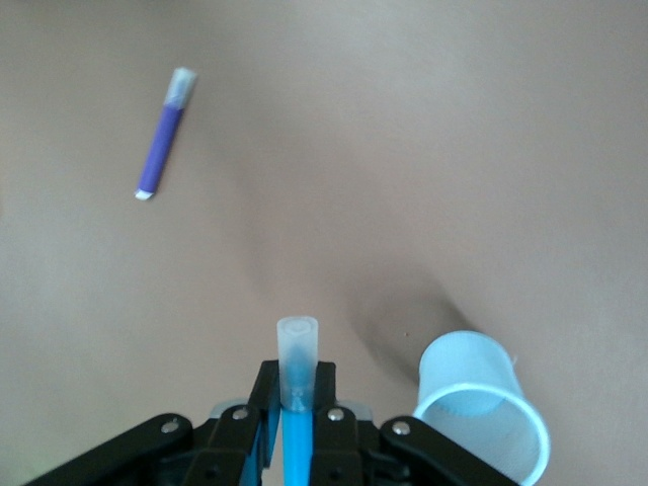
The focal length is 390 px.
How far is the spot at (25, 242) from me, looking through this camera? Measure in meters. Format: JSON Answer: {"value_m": 0.460}
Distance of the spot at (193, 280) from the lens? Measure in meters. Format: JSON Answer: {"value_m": 0.409}
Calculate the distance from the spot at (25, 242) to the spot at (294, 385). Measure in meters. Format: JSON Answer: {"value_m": 0.468}
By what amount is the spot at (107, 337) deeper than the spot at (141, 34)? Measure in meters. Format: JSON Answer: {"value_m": 0.078}
